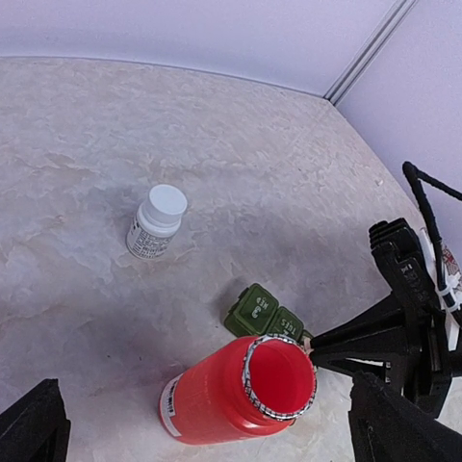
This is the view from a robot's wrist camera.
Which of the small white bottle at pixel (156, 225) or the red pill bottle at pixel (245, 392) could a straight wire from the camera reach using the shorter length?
the red pill bottle
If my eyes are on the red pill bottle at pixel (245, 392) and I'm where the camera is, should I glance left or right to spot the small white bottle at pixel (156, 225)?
left
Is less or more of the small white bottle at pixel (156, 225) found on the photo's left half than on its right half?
more
